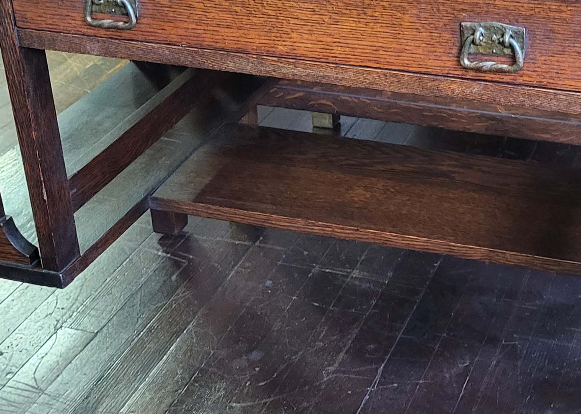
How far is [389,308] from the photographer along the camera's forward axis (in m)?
1.99

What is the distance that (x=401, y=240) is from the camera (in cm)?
154

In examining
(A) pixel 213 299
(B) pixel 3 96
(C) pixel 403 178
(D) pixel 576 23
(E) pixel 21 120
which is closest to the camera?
(D) pixel 576 23

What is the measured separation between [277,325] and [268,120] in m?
0.80

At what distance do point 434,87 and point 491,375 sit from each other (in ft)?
2.46

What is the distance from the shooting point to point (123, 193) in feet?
5.69

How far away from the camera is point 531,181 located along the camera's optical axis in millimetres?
1659

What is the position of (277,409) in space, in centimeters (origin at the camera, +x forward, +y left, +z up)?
(177, 2, -31)

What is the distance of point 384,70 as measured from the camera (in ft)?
3.98

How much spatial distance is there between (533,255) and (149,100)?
2.30 feet

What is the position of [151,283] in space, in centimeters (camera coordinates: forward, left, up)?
(210, 25, -14)

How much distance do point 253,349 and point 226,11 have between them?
80 centimetres

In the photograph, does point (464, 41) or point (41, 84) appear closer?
point (464, 41)

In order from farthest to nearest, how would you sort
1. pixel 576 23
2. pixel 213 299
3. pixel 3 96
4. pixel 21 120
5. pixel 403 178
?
pixel 3 96, pixel 213 299, pixel 403 178, pixel 21 120, pixel 576 23

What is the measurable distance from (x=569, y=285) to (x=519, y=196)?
18.5 inches

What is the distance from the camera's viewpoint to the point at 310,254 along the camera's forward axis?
2.16 m

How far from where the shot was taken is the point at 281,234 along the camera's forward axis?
2235mm

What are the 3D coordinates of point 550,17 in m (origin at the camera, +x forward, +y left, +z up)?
(1.11, -0.25, 0.19)

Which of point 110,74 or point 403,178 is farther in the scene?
point 110,74

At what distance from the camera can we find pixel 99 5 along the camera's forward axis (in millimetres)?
1293

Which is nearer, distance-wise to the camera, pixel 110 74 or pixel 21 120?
pixel 21 120

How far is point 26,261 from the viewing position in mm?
1519

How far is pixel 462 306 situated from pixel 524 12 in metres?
0.94
